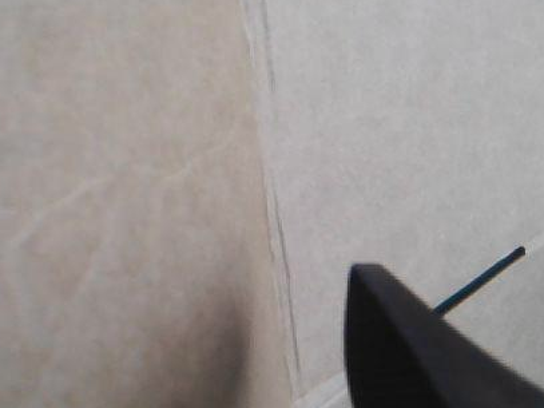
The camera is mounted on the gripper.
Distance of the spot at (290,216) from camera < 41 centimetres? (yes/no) yes
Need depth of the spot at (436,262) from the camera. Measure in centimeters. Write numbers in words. twenty-two centimetres
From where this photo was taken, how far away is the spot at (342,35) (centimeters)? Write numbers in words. seventeen centimetres
